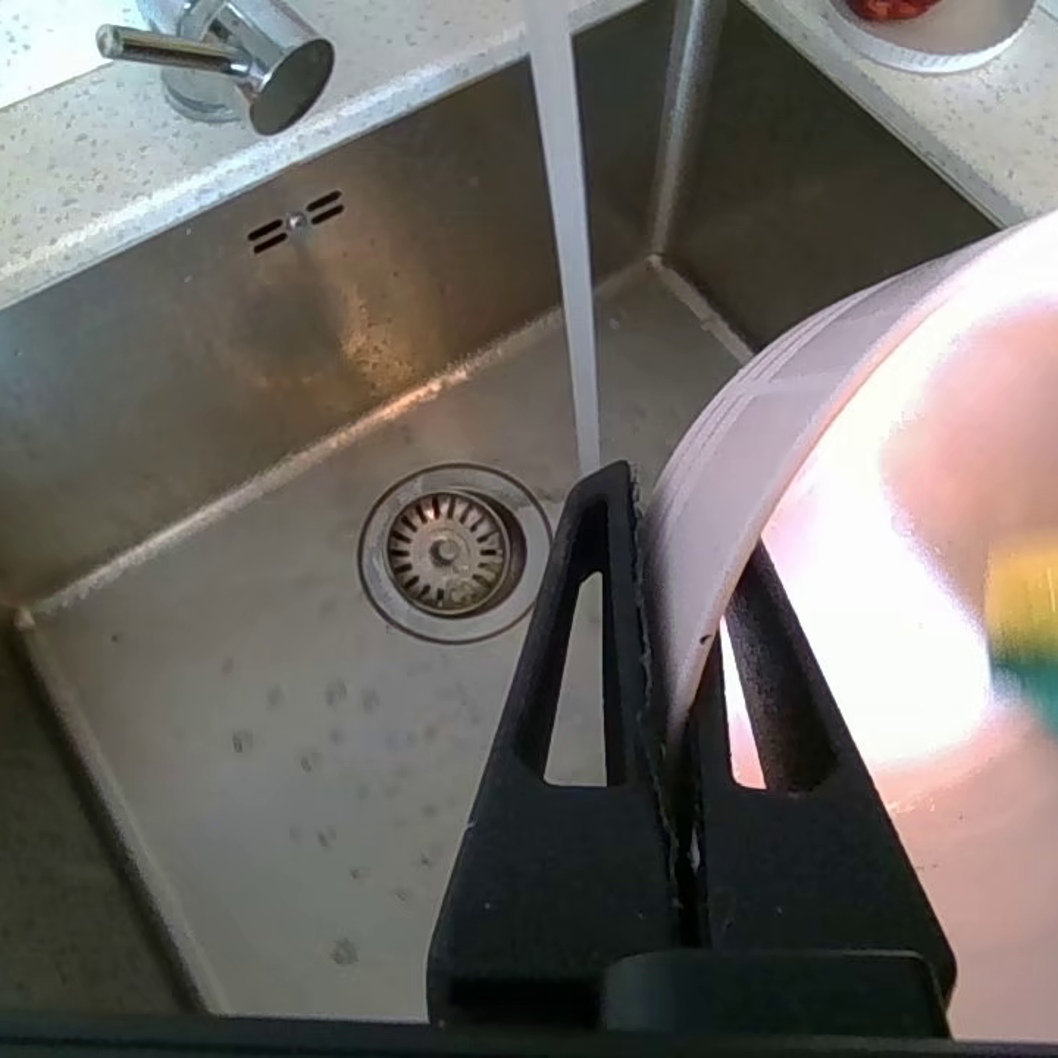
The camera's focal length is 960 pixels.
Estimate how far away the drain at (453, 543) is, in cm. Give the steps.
Physical span ≈ 11.3 cm
Endpoints: (432, 640), (470, 465)
Span in the image = √((470 - 432)² + (640 - 465)²) = 179 px
Depth = focal length · physical span / span in the image = 960 · 11.3 / 179 = 60.6 cm
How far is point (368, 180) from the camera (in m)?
0.463
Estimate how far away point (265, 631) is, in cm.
55.5
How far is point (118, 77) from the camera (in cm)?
45.3
